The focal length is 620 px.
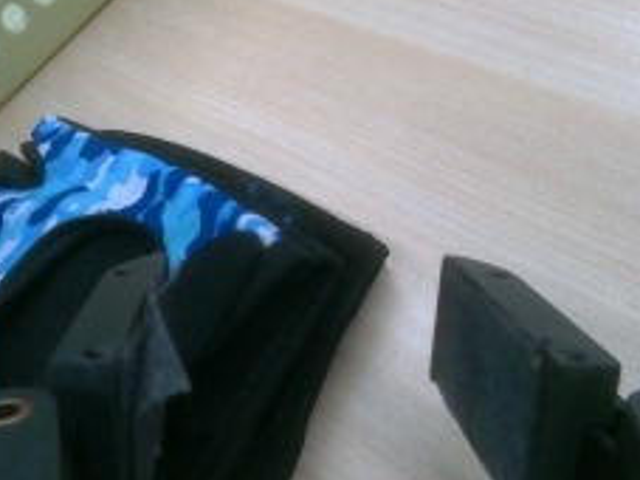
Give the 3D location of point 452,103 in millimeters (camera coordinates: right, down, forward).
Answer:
(36, -38, 178)

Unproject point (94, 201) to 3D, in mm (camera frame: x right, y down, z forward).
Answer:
(-59, -10, 154)

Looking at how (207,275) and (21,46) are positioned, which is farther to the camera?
(21,46)

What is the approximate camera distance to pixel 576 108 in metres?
0.17

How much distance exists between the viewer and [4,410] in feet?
0.21

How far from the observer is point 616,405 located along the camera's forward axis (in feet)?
0.24

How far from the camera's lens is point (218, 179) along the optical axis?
14.8 cm

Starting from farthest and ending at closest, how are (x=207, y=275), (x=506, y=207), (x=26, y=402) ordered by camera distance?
(x=506, y=207) → (x=207, y=275) → (x=26, y=402)

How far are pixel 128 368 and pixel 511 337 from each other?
0.155 ft

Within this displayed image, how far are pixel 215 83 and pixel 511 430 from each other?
6.17 inches

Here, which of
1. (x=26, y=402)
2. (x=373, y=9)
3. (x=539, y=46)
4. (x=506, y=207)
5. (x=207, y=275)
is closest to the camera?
(x=26, y=402)

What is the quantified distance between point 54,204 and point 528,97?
130 millimetres

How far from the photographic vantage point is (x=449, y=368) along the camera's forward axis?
10.0 cm

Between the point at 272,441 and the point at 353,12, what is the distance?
142mm

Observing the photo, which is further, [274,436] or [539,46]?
[539,46]

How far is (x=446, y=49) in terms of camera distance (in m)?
0.19

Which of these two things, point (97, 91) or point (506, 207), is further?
point (97, 91)

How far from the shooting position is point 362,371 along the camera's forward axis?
14.2cm

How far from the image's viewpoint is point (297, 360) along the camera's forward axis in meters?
0.14

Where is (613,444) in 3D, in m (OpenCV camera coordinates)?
(0.032, 0.022, 0.070)

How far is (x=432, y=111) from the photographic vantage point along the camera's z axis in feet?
0.58

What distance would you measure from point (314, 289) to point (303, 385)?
21 mm

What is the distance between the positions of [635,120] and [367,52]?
7.7 centimetres
